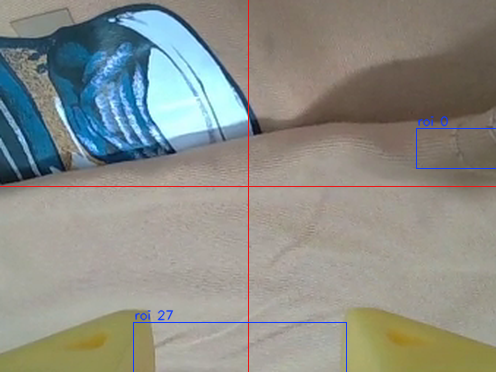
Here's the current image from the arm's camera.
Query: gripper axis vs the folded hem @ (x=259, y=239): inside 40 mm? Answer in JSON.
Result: {"estimate": true}
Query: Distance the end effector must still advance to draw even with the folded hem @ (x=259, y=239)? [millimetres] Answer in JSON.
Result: {"estimate_mm": 51}
